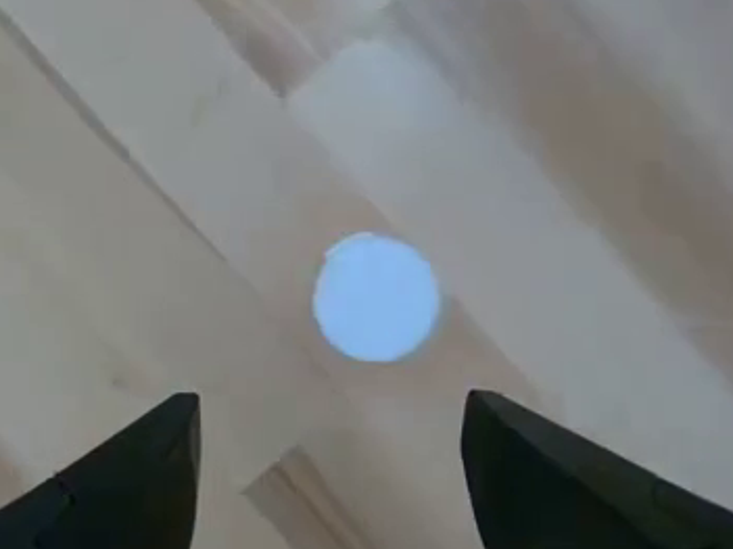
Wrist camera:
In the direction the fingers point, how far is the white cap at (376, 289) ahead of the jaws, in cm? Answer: approx. 4.0 centimeters
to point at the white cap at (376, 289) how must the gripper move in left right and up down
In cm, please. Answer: 1.1 centimeters to the right / 0.9 centimeters up
